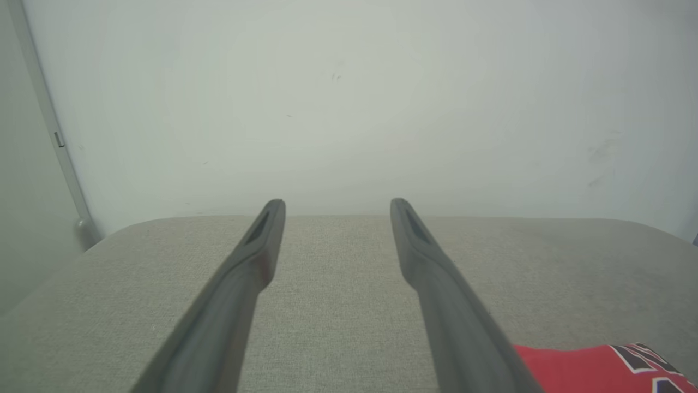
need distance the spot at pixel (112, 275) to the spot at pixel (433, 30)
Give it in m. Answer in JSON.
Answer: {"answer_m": 0.710}
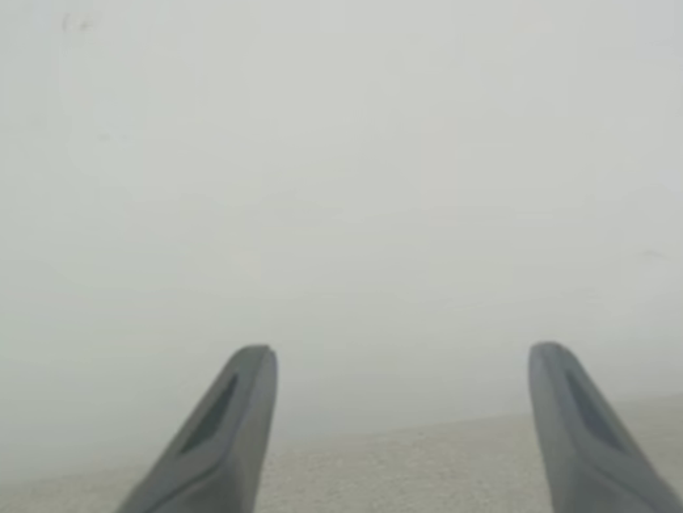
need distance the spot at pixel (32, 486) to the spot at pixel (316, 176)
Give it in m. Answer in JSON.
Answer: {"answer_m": 0.306}
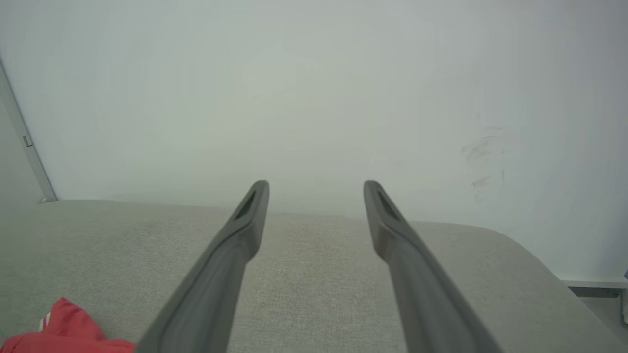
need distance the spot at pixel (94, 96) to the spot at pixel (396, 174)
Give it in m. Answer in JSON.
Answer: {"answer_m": 0.886}
